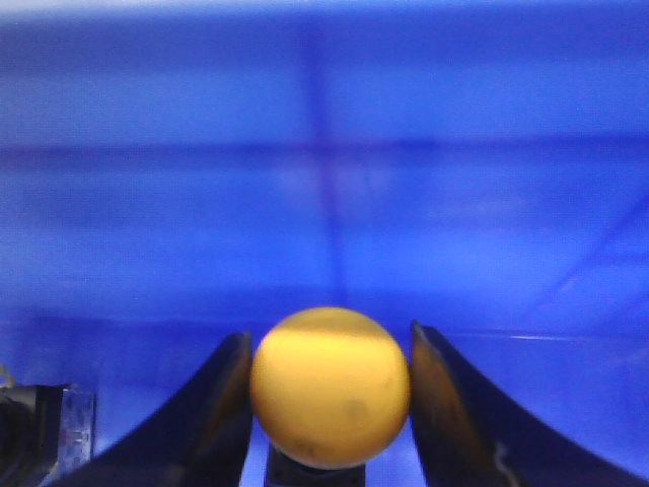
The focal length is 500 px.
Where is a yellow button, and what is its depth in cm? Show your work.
Pixel: (330, 386)
Edges: (250, 388), (410, 388)
Size in pixels = 410 − 250 = 160 px
Physical size ≈ 3.1 cm
Distance = focal length × physical size / size in pixels = 500 × 3.1 / 160 = 9.7 cm
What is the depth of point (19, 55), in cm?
6.9
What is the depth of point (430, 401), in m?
0.09
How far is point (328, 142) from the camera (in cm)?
8.2
